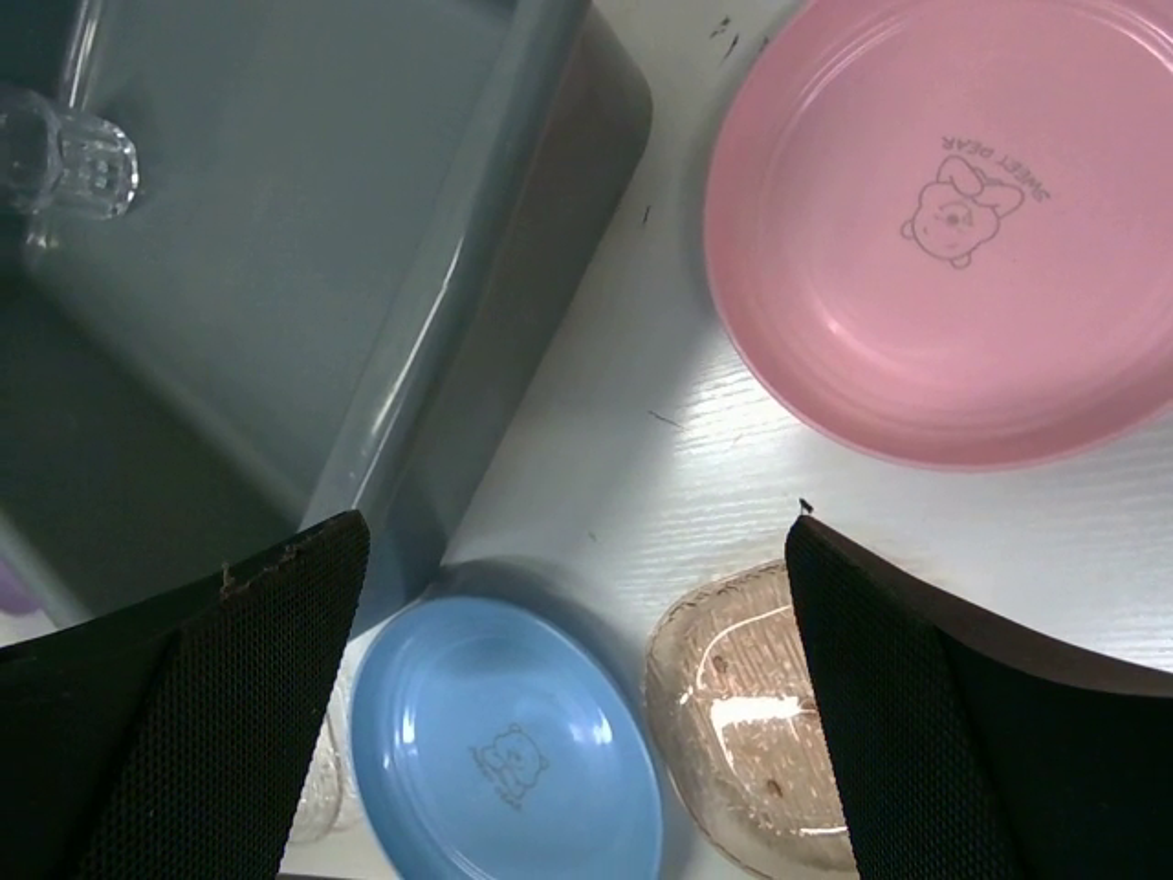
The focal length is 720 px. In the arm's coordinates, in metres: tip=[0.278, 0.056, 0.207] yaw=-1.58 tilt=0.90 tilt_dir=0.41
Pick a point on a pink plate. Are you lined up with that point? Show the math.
Pink plate: at (939, 202)
Going straight down, the gripper lands at: (790, 450)
Offset right in the image ≈ 0.057 m
Offset up in the image ≈ 0.101 m
Image right, in the arm's axes = (cos(yaw), sin(yaw)) = (cos(-1.58), sin(-1.58)) = (-0.009, -1.000)
Image up, in the arm's axes = (-sin(yaw), cos(yaw)) = (1.000, -0.009)
Move = offset right * image right + offset up * image up = 0.057 * (-0.009, -1.000) + 0.101 * (1.000, -0.009) = (0.100, -0.058) m
Goal = tip + move = (0.278, 0.056) + (0.100, -0.058) = (0.378, -0.002) m
Length of the move = sqrt(0.100^2 + (-0.058)^2) = 0.116 m
Lined up (within 0.02 m)? 0.116 >= 0.02, so no
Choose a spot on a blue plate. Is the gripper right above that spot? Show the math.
Blue plate: at (503, 765)
Going straight down, the gripper lands at: (790, 450)
Offset right in the image ≈ -0.154 m
Offset up in the image ≈ -0.184 m
Image right, in the arm's axes = (cos(yaw), sin(yaw)) = (cos(-1.58), sin(-1.58)) = (-0.009, -1.000)
Image up, in the arm's axes = (-sin(yaw), cos(yaw)) = (1.000, -0.009)
Move = offset right * image right + offset up * image up = -0.154 * (-0.009, -1.000) + (-0.184) * (1.000, -0.009) = (-0.183, 0.156) m
Goal = tip + move = (0.278, 0.056) + (-0.183, 0.156) = (0.095, 0.212) m
Length of the move = sqrt((-0.183)^2 + 0.156^2) = 0.240 m
Lined up (within 0.02 m)? 0.240 >= 0.02, so no
